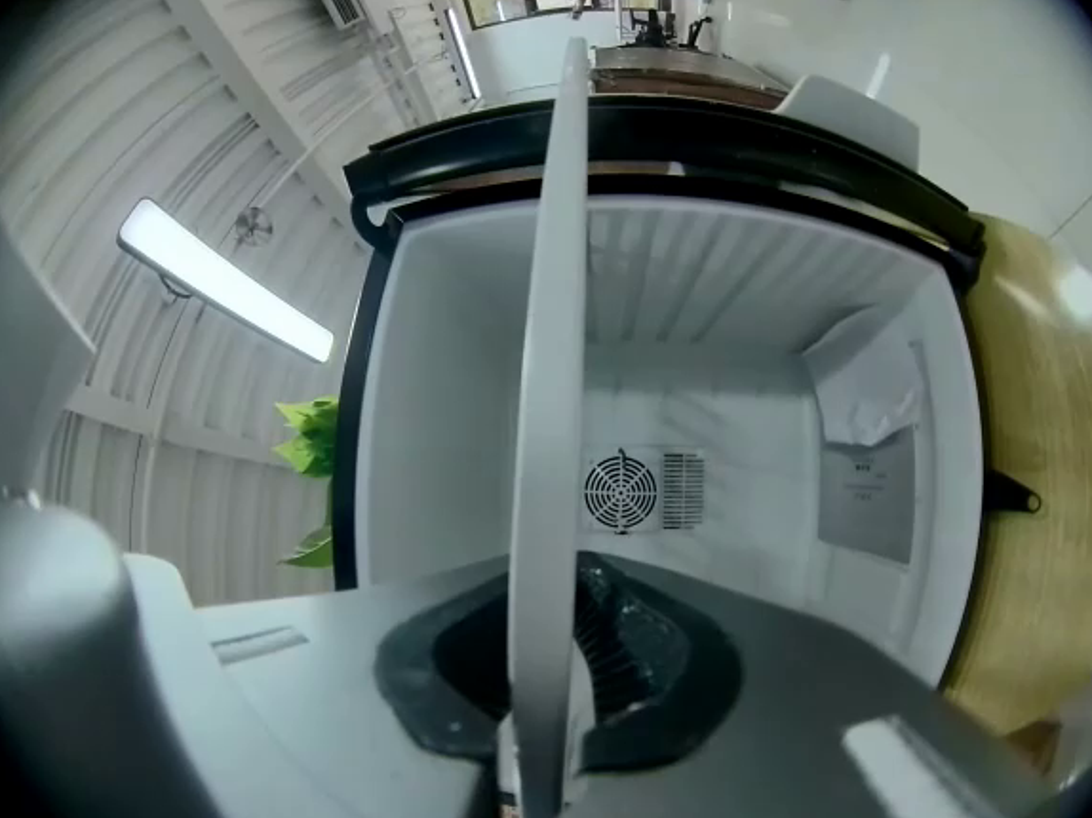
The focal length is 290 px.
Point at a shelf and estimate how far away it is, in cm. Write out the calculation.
Pixel: (545, 408)
Edge pixels: (518, 438), (580, 441)
Size in the image = √((580 - 518)² + (441 - 438)²) = 62 px
Actual size ≈ 1.5 cm
Distance = focal length × actual size / size in the image = 290 × 1.5 / 62 = 7.0 cm
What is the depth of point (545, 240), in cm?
7.9
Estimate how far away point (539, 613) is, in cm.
6.3
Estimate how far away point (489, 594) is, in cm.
7.0
